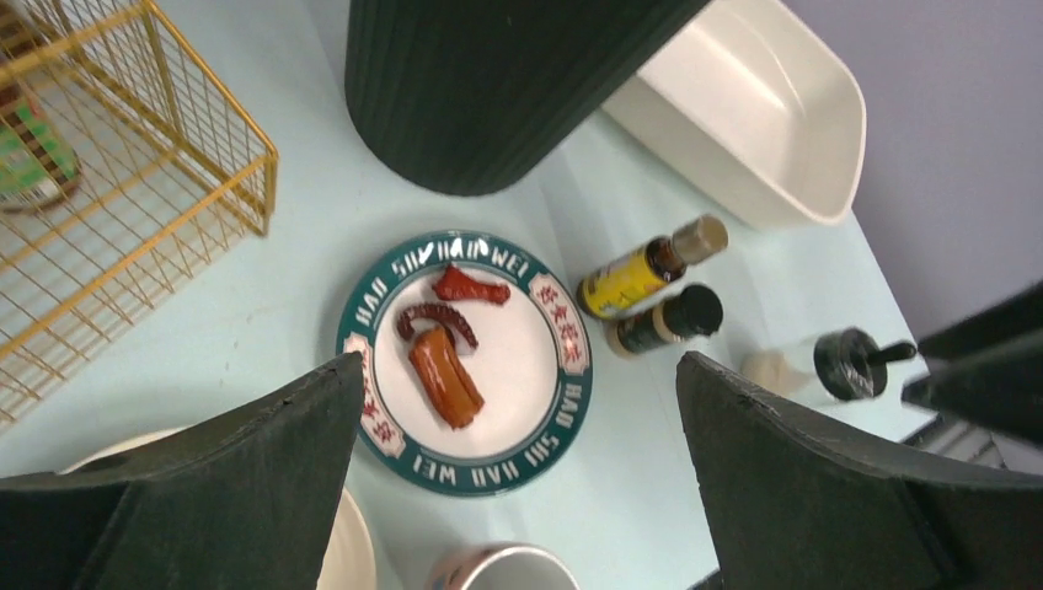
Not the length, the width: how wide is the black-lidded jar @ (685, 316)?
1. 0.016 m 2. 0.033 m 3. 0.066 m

2

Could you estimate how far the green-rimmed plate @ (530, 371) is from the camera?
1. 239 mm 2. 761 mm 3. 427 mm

3

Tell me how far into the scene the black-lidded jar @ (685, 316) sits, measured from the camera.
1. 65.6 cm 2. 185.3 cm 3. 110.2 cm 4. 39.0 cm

4

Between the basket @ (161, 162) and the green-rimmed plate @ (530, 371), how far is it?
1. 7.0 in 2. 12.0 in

2

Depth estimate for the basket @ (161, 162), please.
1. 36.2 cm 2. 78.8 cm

1

